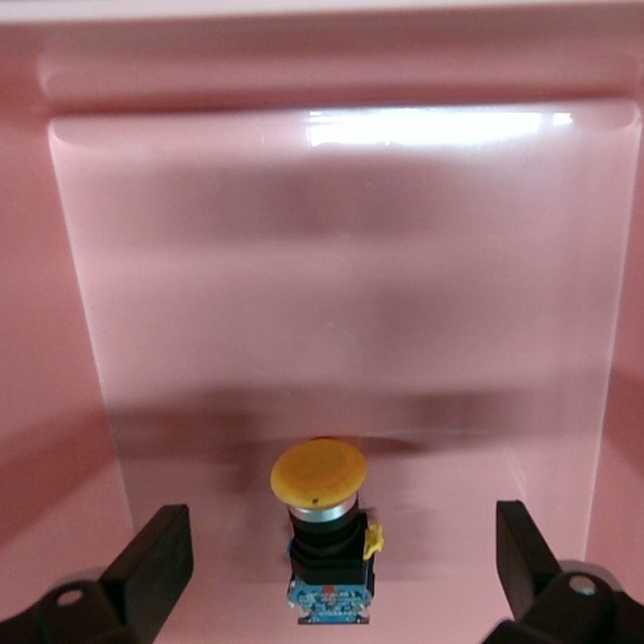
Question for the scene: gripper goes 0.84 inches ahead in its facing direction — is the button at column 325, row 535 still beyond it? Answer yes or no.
Yes

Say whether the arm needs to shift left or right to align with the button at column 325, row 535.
It's left for the button at column 325, row 535.

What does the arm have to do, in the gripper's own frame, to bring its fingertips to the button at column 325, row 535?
It's 0.4 inches left, 1.3 inches down and 1.8 inches forward.

